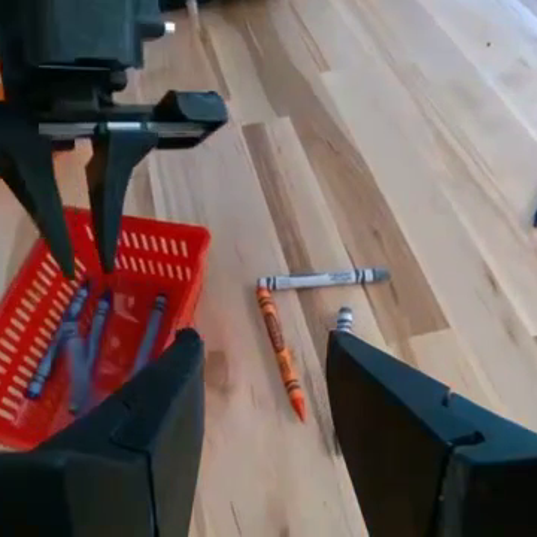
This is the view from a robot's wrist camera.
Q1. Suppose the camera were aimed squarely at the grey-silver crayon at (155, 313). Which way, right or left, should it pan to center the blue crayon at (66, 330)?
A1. left

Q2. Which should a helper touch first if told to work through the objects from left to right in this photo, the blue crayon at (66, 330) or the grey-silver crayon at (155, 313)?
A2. the blue crayon

